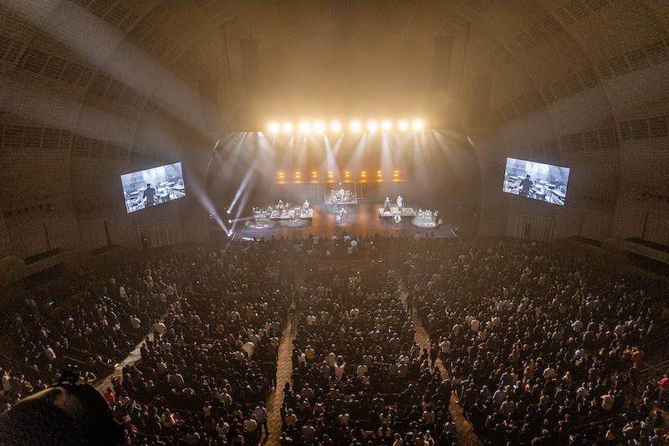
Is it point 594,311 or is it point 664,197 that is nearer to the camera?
point 594,311

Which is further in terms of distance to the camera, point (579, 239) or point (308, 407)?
point (579, 239)

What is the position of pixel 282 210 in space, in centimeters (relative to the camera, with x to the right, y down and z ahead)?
(-363, -87, 2886)

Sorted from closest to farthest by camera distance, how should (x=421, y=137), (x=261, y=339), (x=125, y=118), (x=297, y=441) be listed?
(x=297, y=441) → (x=261, y=339) → (x=125, y=118) → (x=421, y=137)

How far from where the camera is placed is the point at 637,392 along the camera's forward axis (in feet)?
36.1

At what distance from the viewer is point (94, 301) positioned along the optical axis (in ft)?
48.9

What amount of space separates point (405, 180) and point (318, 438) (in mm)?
25303

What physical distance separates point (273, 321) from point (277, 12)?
45.8 ft

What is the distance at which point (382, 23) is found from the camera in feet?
68.2

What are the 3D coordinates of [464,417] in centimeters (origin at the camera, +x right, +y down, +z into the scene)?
(331, 493, 1056)

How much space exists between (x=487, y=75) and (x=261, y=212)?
54.1ft

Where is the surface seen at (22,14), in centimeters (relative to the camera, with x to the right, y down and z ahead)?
(-953, -637, 1271)

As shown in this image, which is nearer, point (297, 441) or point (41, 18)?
point (297, 441)

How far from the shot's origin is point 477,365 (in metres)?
10.8

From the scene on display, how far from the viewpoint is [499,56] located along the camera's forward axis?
1916 centimetres

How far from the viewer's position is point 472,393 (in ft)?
33.7

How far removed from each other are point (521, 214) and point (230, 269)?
16601 millimetres

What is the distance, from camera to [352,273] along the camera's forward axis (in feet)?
61.8

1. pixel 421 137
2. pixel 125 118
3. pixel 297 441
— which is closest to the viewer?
pixel 297 441

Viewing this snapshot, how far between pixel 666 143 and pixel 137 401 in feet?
66.0

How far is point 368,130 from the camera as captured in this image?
30.7m

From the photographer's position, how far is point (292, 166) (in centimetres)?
3198

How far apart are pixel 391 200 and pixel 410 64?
11745 mm
